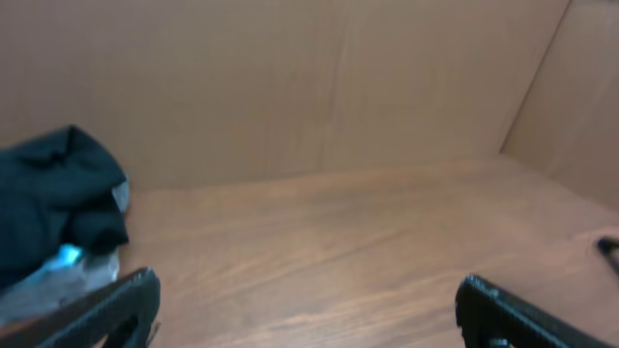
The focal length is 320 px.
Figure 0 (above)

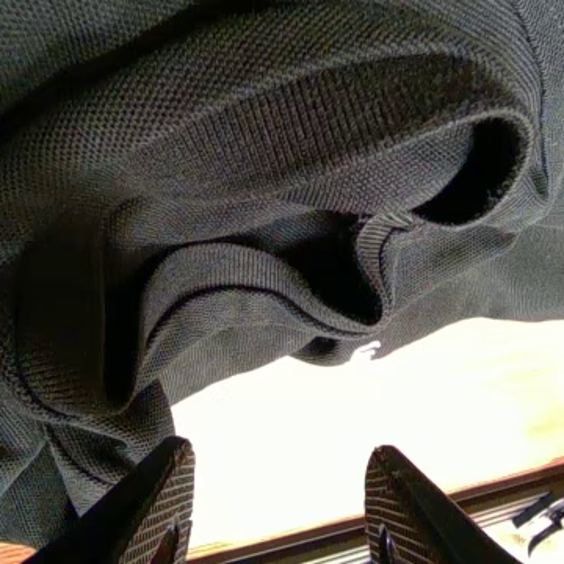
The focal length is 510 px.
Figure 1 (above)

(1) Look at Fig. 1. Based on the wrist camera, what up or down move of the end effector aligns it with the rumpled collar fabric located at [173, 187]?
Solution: up by 2 inches
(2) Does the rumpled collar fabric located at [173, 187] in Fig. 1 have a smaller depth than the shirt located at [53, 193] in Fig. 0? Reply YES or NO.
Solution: YES
